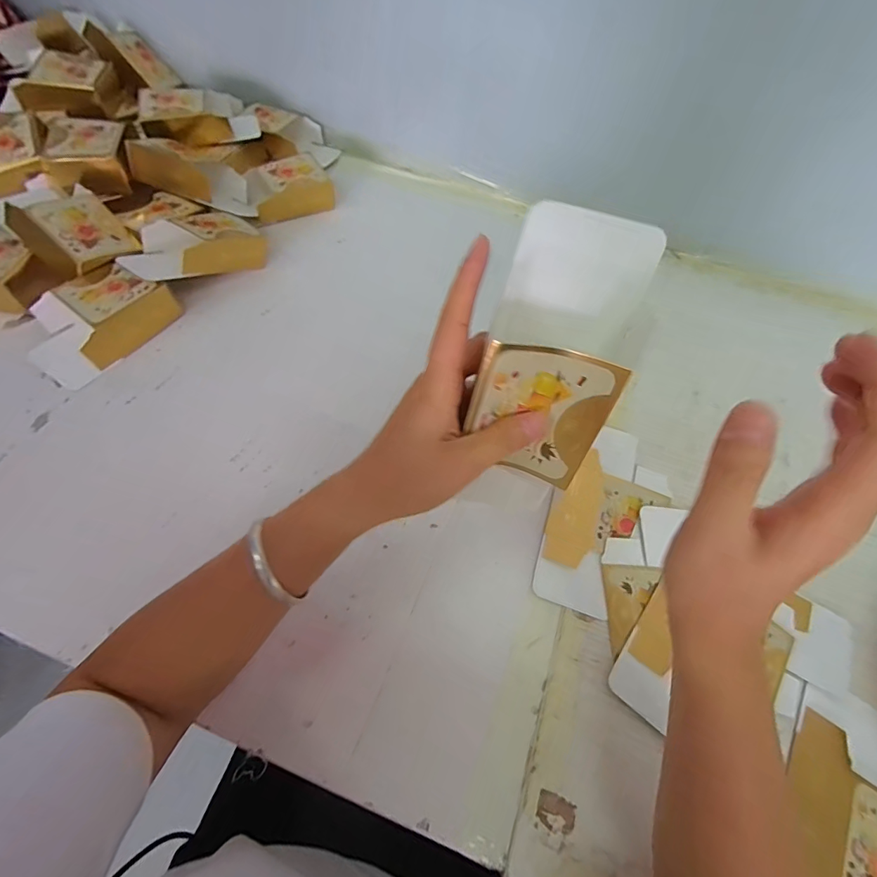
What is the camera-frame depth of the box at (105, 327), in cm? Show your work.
Edge pixels: (41, 370), (166, 284)
Physical size parallel to the image plane: about 15.6 cm
Apparent size = sqrt((166 - 41)^2 + (370 - 284)^2) = 152 px
Focal length: about 440 px
Distance = focal length * physical size / apparent size = 440 * 15.6 / 152 = 45.2 cm
